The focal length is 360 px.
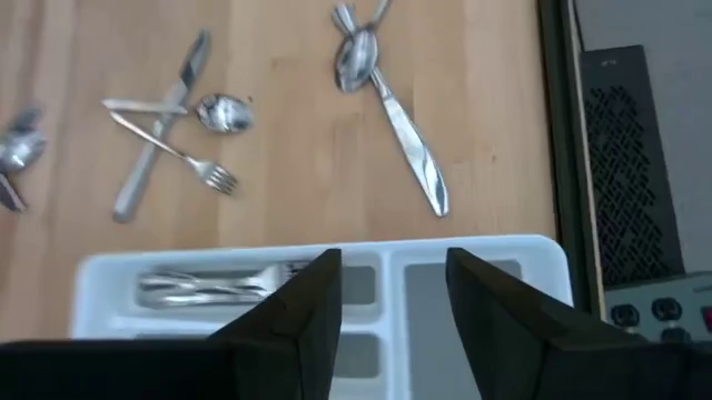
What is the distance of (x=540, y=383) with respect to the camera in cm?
6.1

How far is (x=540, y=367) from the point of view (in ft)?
0.201

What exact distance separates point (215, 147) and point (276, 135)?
0.064 m

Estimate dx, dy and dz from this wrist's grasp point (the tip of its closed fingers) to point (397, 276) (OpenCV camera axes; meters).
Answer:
(0.022, 0.039, 0.174)

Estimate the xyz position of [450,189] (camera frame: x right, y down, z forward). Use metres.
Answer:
(0.081, -0.012, 0.312)

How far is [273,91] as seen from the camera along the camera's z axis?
35.6 cm

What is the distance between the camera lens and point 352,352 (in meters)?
0.301

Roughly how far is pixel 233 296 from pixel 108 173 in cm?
19.5

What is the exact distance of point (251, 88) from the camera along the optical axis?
36.0 centimetres

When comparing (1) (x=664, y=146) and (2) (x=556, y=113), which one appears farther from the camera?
(1) (x=664, y=146)

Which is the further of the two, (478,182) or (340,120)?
(340,120)

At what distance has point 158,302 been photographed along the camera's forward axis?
1.073ft

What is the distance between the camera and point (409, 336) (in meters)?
0.295

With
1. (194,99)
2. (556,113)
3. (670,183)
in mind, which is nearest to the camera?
(556,113)

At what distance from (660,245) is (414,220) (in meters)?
0.451

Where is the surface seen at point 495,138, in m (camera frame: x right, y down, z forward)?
(0.121, -0.057, 0.313)

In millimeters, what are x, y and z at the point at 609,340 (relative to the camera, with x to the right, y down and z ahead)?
(42, 23, 60)

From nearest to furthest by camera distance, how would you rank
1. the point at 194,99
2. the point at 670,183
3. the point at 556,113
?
the point at 556,113 → the point at 194,99 → the point at 670,183

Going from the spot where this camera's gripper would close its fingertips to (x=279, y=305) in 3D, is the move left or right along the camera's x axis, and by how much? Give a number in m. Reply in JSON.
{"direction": "left", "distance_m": 0.025}

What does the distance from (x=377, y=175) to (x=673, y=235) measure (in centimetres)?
49.3

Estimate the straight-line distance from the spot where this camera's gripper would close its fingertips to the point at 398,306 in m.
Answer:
0.185

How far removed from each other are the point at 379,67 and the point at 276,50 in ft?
0.356

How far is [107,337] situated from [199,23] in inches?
12.71

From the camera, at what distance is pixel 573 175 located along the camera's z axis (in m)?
0.290

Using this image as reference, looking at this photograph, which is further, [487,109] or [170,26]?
[170,26]

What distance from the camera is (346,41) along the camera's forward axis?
347mm

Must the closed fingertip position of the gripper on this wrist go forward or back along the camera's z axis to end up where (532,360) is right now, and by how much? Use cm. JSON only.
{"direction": "back", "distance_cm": 4.6}
